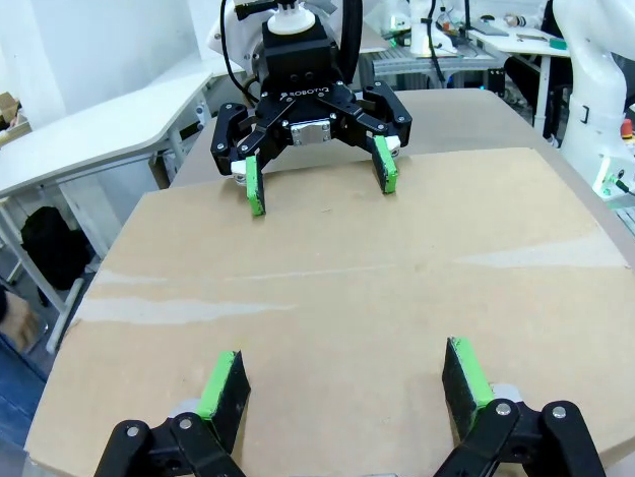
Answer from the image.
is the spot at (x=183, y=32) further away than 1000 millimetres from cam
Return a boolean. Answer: True
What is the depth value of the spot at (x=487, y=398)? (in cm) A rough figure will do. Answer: That's 9 centimetres.
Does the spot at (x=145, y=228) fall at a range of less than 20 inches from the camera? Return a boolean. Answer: True
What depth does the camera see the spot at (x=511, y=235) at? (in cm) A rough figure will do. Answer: I'd say 20 centimetres.
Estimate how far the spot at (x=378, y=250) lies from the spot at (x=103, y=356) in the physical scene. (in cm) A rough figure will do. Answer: That's roughly 16 centimetres.
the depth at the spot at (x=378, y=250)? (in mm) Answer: Around 203 millimetres.
